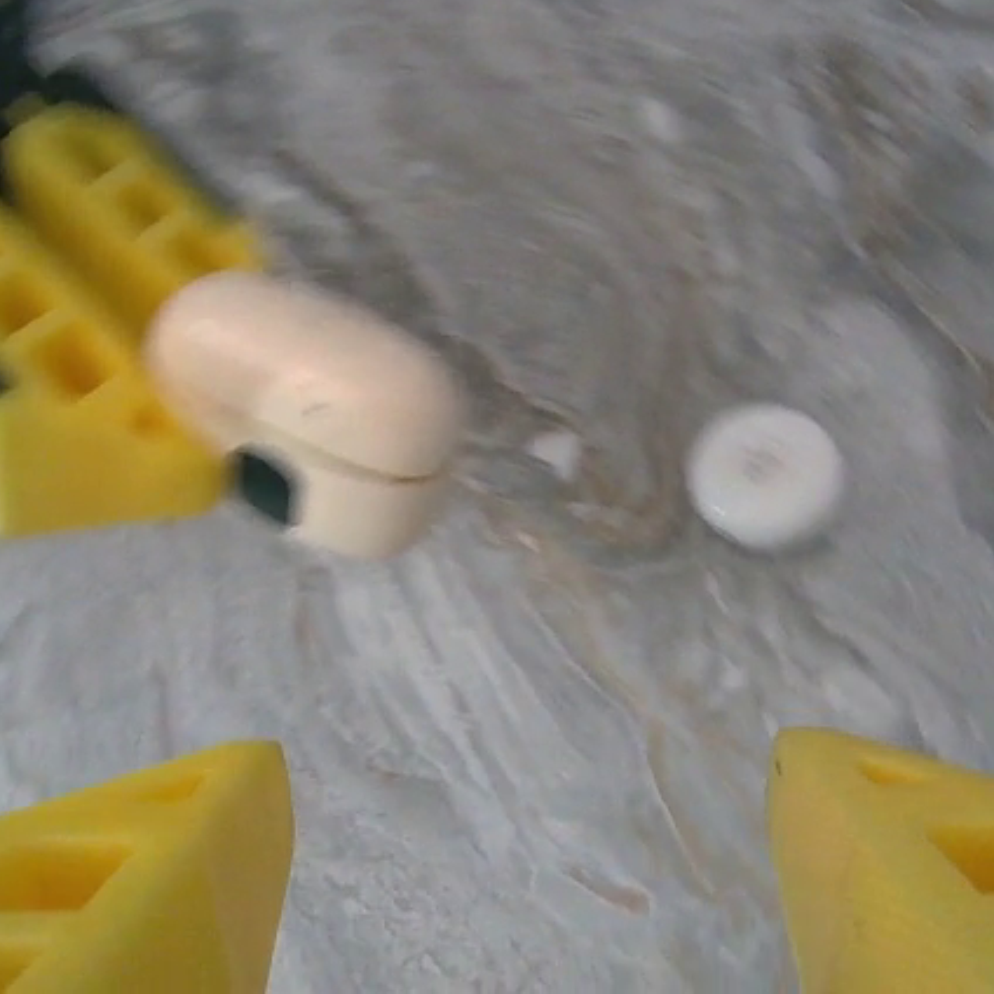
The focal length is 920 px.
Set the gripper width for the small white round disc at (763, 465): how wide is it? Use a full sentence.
The small white round disc at (763, 465) is approximately 5.0 cm in width.
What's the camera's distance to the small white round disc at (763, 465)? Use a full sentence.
The distance between the lens and the small white round disc at (763, 465) is 29.7 cm.
